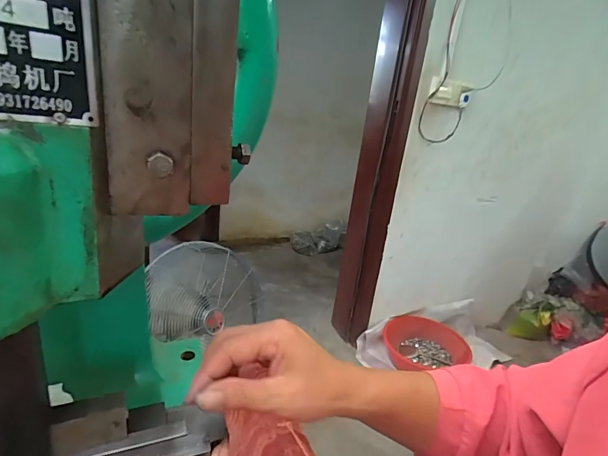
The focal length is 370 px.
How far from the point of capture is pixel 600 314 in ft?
6.508

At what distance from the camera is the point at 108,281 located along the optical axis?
19.4cm

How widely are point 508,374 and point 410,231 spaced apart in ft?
4.583

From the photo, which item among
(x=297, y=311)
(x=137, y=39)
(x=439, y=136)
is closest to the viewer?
(x=137, y=39)

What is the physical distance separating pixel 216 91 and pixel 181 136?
0.028 m

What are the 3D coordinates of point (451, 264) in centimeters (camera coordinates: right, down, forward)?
(76.2, 18.9, 186.6)

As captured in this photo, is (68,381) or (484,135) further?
(484,135)

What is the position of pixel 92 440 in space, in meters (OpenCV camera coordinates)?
(-0.128, 0.129, 0.226)

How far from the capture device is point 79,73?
0.152 metres

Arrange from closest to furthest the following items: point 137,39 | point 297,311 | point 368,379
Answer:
point 137,39, point 368,379, point 297,311

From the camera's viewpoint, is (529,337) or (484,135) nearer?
(484,135)

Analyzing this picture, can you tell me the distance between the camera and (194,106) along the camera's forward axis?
18.3cm

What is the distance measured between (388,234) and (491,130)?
2.008 ft

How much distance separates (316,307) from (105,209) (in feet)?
6.285

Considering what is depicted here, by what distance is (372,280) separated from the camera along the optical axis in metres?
1.737

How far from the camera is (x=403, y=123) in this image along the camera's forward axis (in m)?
1.448

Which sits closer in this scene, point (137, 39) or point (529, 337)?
point (137, 39)

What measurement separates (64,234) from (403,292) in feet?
5.840

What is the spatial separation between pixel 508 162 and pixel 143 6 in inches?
71.97

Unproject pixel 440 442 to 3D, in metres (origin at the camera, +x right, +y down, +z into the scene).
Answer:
(0.119, 0.186, 0.315)

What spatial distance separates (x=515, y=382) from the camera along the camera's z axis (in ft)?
1.053

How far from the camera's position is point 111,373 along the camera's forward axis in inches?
12.99

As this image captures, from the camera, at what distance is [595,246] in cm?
213.7
